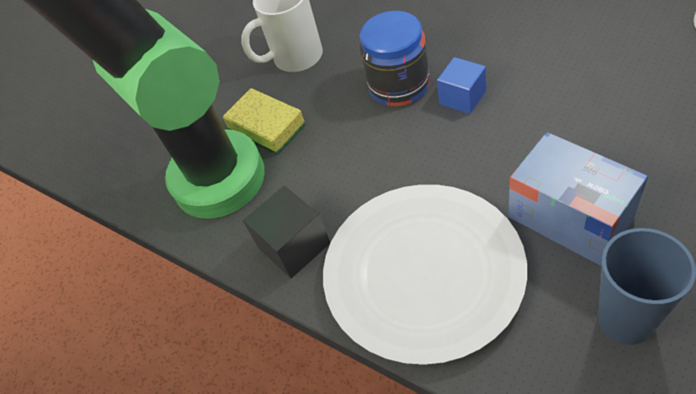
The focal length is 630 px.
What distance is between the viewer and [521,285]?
0.63 metres

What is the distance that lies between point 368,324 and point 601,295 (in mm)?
224

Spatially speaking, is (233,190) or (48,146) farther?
(48,146)

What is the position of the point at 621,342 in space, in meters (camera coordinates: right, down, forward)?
(0.258, 0.137, 0.591)

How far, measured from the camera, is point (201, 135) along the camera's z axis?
0.69m

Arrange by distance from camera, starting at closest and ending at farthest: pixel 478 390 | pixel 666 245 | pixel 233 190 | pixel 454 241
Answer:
1. pixel 666 245
2. pixel 478 390
3. pixel 454 241
4. pixel 233 190

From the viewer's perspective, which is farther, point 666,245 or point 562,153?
point 562,153

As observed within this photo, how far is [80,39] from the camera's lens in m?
0.56

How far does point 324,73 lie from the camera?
0.89 m

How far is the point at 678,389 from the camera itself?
561 mm

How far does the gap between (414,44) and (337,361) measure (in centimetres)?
100.1

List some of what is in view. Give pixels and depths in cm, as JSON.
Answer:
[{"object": "block", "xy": [461, 84], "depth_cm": 76.5}, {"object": "box", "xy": [574, 195], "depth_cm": 60.9}, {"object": "mug", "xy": [286, 34], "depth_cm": 84.5}, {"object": "sponge", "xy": [265, 121], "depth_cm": 81.1}]

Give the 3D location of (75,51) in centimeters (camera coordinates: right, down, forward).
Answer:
(-44.7, -23.8, 102.8)

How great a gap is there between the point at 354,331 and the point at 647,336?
0.28 metres

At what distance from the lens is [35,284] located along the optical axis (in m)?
1.87

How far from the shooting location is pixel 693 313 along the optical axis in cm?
59.7

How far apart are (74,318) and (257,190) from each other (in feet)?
4.08

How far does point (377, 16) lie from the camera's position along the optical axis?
2.582 ft
